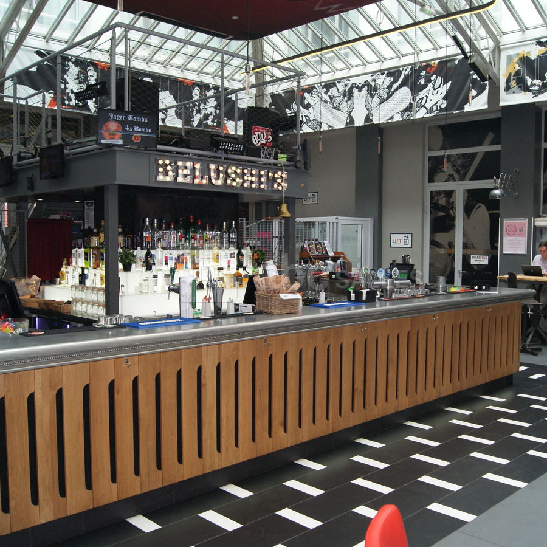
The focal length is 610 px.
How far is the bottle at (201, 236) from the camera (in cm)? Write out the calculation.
Endpoints: (201, 220), (200, 249)
Actual span ~ 29.5 cm
Span in pixels = sqrt((201 - 200)**2 + (249 - 220)**2) = 29 px
Depth = focal length * actual span / span in pixels = 610 * 29.5 / 29 = 620.5 cm
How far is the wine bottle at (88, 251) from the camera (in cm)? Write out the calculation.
Endpoints: (88, 238), (90, 268)
Actual span ~ 27.6 cm
Span in pixels = sqrt((90 - 88)**2 + (268 - 238)**2) = 30 px
Depth = focal length * actual span / span in pixels = 610 * 27.6 / 30 = 561.2 cm
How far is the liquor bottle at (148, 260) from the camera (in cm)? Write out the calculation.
Endpoints: (149, 246), (149, 271)
Actual span ~ 24.7 cm
Span in pixels = 271 - 246 = 25 px
Depth = focal length * actual span / span in pixels = 610 * 24.7 / 25 = 602.7 cm
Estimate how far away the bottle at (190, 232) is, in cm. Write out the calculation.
Endpoints: (190, 215), (190, 249)
Actual span ~ 36.3 cm
Span in pixels = 249 - 215 = 34 px
Depth = focal length * actual span / span in pixels = 610 * 36.3 / 34 = 651.3 cm
